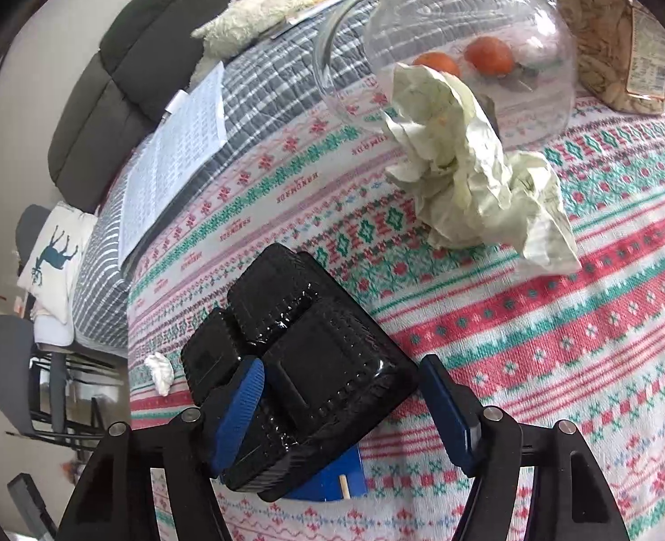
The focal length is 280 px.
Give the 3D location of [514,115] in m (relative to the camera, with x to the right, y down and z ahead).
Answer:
(0.116, -0.103, 0.130)

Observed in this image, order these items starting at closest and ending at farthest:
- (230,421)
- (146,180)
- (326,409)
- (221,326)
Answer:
1. (230,421)
2. (326,409)
3. (221,326)
4. (146,180)

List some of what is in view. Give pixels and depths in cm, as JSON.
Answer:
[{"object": "black tray", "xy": [295, 369], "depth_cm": 11.0}]

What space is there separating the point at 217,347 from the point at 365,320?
7.9cm

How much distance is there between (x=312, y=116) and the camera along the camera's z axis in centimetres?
22.2

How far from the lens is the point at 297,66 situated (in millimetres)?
218

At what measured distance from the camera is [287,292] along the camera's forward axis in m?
0.131

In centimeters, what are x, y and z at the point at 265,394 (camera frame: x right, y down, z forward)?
(-3.0, 5.4, 11.1)

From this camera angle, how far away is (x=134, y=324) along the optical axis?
314 mm

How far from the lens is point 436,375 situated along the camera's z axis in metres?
0.087

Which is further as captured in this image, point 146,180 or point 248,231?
point 146,180

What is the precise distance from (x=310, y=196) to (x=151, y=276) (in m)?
0.251

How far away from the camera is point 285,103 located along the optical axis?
23.6 cm

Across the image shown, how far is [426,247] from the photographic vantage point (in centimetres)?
13.5

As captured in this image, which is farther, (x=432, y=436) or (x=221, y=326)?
(x=221, y=326)

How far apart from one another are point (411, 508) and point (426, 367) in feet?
0.252

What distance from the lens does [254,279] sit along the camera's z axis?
0.145 metres

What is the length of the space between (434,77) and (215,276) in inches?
8.68
